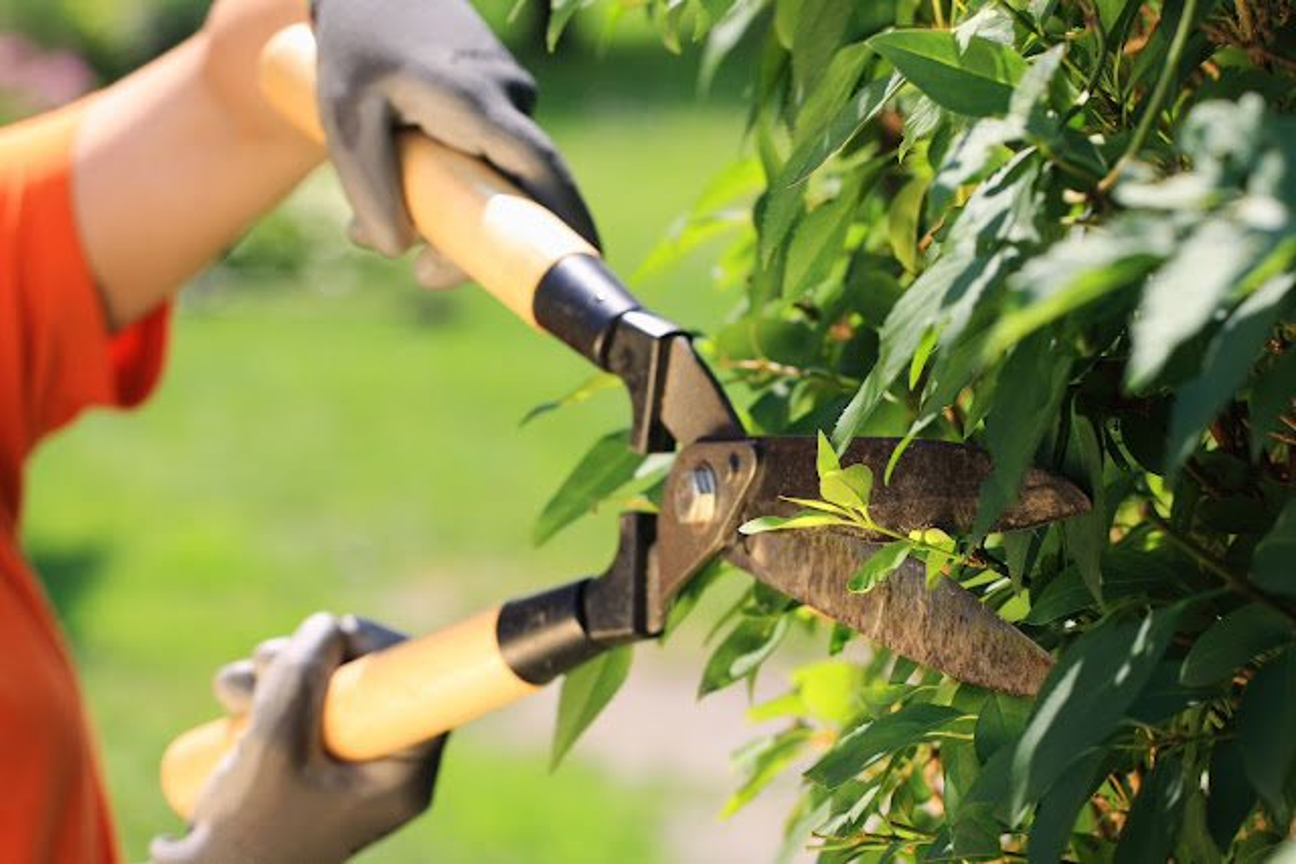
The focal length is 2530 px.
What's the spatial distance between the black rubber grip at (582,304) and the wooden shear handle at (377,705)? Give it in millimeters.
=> 258 millimeters
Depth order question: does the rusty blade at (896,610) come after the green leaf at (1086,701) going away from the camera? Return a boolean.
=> true
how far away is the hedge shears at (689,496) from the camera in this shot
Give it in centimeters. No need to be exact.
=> 109 centimeters
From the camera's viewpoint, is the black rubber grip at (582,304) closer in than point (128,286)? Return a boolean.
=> true
